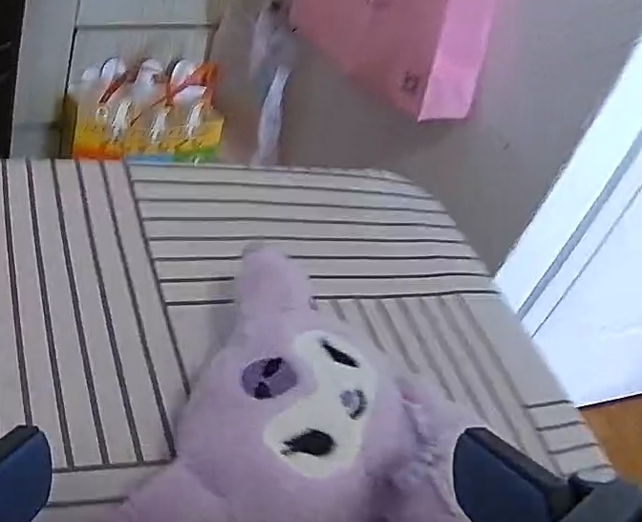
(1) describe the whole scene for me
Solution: a fuzzy purple plush with a white face patch is lying on a pale surface with dark stripes, between two dark gripper fingertips. behind it there's a pink bag or box by a gray wall and a colorful box with white items in it. a white door-like panel and a bit of wood floor show on the right.
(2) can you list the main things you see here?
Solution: plush toy, striped surface, pink bag or box, colorful box, gripper fingers
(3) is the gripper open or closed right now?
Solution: it's open
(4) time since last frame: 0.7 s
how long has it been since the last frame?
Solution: it's been 0.7 seconds since the last frame.
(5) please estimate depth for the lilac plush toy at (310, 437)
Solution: 17.5 cm.
